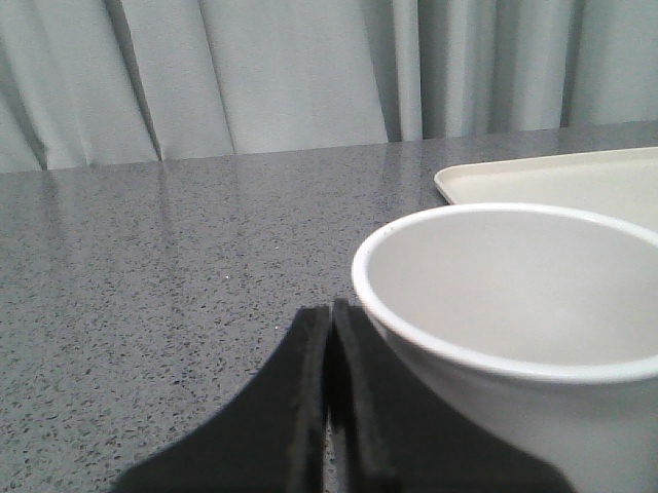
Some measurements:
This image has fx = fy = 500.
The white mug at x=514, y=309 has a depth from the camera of one hundred eighty-nine millimetres.
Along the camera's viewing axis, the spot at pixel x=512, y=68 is six hundred twenty-three millimetres out.
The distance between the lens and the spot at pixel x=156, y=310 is two hundred ninety-seven millimetres.
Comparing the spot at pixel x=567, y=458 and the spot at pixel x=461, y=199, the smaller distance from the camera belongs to the spot at pixel x=567, y=458.
